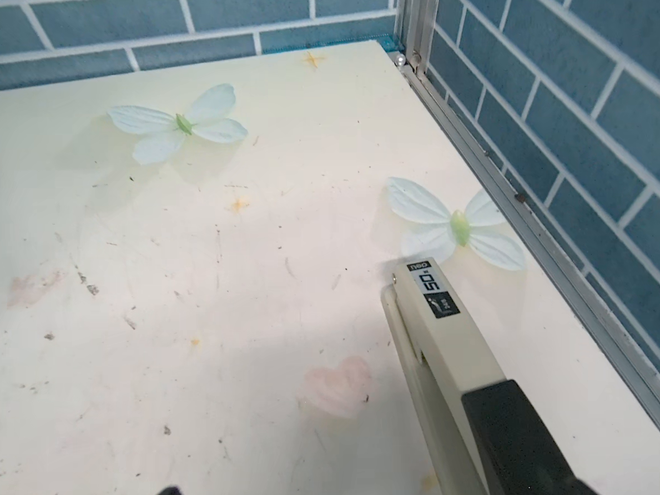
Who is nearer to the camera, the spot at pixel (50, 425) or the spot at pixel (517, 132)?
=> The spot at pixel (50, 425)
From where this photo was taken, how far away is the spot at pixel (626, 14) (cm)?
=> Roughly 22.4 centimetres
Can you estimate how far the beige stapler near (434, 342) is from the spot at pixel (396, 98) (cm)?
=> Roughly 26.2 centimetres
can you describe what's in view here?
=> a pale, scuffed surface with printed winged shapes and a faint pink heart sits in a corner between blue brick-patterned walls. a beige and black stapler lies on the right side of it, and a metal strip runs along the right edge.
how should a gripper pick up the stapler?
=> grip it across its narrow sides around the middle, without squeezing the top and base together.
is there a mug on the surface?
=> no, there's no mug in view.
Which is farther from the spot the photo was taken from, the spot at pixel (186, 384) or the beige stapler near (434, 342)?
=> The spot at pixel (186, 384)
